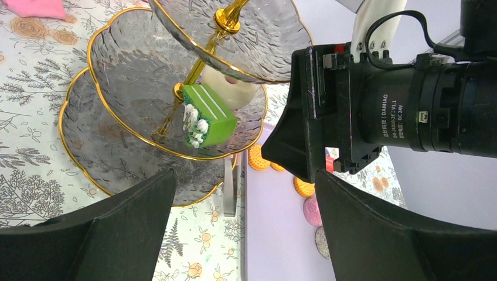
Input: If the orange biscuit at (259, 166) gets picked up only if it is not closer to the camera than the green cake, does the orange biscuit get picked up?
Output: Yes.
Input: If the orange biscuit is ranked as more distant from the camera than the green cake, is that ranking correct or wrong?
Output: Correct.
